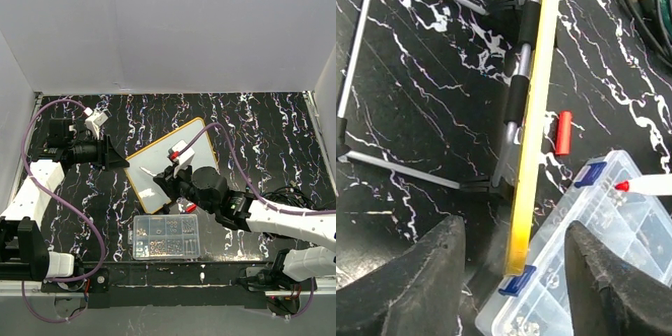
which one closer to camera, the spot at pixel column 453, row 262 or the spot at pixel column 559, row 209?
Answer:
the spot at pixel column 453, row 262
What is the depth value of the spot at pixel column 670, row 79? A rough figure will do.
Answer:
530 mm
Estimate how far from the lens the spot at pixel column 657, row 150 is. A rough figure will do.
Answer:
497 mm
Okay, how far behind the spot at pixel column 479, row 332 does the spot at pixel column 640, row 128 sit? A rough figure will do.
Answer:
148 mm
